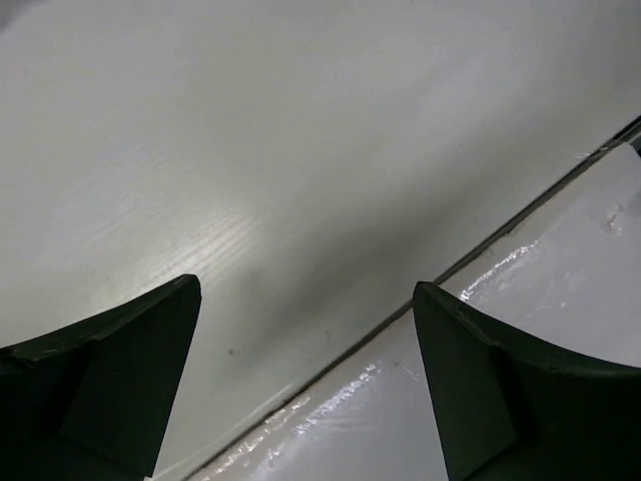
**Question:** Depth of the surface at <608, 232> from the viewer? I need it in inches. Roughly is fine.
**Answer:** 11

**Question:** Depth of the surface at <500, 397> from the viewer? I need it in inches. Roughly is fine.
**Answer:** 3

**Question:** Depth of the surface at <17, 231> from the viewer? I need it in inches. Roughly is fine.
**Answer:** 9

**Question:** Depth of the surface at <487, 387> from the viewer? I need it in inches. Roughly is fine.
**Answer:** 3

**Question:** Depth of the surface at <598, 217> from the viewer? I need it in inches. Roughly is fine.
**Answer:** 11

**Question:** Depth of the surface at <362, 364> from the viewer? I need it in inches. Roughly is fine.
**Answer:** 10

